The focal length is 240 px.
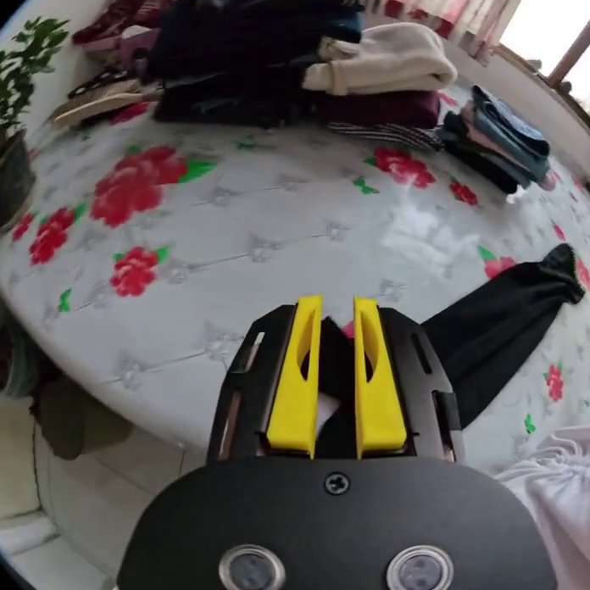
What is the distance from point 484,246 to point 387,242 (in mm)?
257

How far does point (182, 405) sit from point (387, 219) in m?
0.45

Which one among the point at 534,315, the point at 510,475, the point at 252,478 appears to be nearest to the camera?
the point at 252,478

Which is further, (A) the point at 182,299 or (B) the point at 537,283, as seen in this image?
(B) the point at 537,283

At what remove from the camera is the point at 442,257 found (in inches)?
15.51

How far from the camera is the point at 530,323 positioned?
345 millimetres

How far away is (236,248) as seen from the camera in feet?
1.22

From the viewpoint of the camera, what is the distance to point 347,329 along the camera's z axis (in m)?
0.33

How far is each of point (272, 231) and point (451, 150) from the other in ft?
2.02

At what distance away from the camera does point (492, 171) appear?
503mm

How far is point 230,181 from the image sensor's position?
424 millimetres

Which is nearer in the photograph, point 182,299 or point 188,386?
point 188,386

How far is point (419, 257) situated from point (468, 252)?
13.6 cm

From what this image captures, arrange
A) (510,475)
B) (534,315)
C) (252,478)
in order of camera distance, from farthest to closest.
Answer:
(534,315), (510,475), (252,478)

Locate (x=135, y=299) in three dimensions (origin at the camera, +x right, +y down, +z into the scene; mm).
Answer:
(-246, 6, 328)

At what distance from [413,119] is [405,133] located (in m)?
0.09

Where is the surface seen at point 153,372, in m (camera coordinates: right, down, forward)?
(-0.194, 0.101, 0.289)

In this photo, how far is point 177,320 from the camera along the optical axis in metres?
0.32

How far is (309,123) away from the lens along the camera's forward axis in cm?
52.6

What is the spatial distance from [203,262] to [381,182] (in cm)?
38.6

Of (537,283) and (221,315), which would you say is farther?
(537,283)

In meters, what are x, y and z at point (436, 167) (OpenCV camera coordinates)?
(0.364, -0.349, 0.510)

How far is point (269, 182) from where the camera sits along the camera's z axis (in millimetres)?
429
